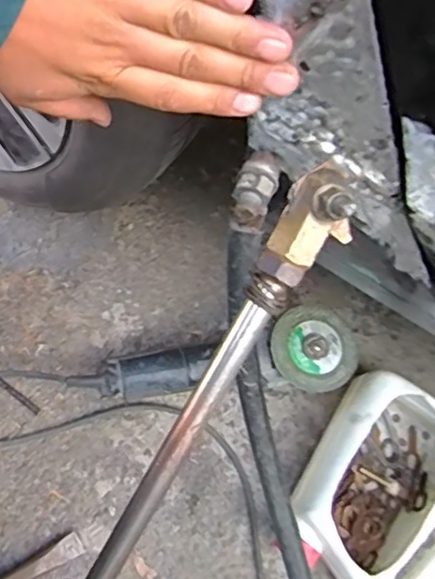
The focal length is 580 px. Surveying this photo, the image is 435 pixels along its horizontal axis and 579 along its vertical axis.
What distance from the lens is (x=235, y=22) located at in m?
0.28

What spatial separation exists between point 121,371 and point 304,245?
0.44m

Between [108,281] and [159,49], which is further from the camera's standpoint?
[108,281]

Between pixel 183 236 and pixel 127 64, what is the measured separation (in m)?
0.52

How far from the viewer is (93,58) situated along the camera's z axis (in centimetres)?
28.3

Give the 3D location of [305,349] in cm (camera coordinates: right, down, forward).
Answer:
(9.1, 6.4, 69.4)

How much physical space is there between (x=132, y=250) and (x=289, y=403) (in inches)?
11.02

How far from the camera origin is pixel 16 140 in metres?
0.55

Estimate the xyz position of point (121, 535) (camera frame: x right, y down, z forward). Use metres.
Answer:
(-0.052, 0.126, 0.304)

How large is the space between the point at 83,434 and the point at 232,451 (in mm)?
180

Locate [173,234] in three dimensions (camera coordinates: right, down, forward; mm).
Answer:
(-67, -80, 808)

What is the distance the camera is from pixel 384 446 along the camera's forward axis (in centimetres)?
76.7

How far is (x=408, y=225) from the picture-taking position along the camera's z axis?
377 millimetres

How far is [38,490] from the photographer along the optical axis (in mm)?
668

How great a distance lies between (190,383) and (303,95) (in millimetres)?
425

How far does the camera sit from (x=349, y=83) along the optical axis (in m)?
0.30

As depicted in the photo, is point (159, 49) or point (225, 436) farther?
point (225, 436)

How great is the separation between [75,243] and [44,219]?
55 millimetres

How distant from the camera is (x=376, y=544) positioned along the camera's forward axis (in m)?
0.72

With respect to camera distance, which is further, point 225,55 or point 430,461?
point 430,461

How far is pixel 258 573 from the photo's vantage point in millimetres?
693
